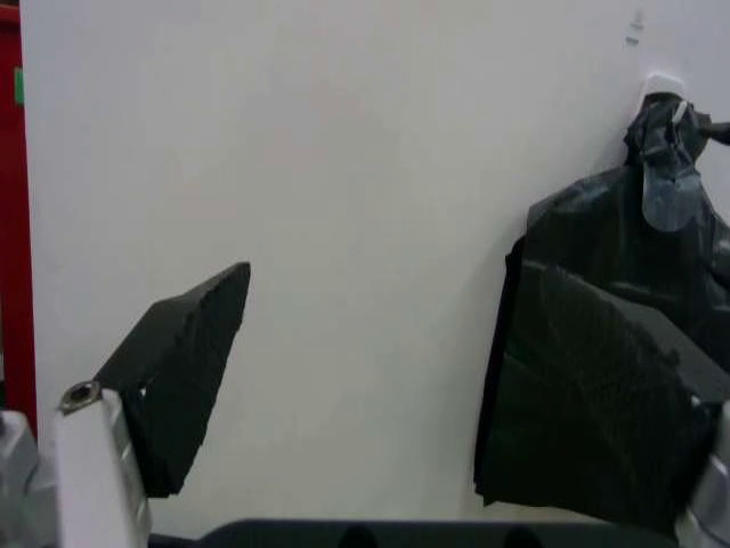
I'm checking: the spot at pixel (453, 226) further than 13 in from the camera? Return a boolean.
True
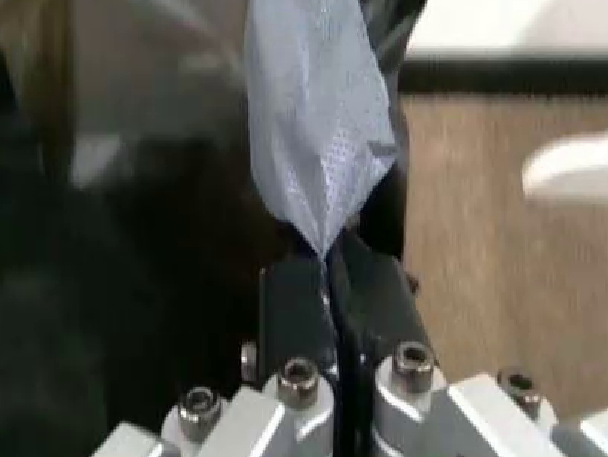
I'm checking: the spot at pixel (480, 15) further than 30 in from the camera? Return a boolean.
False
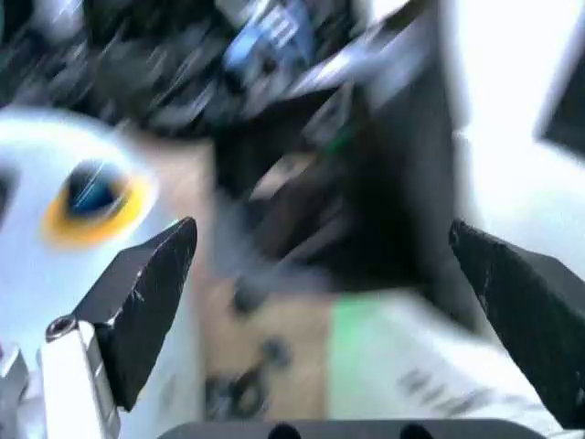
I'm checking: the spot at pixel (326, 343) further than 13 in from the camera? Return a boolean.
True
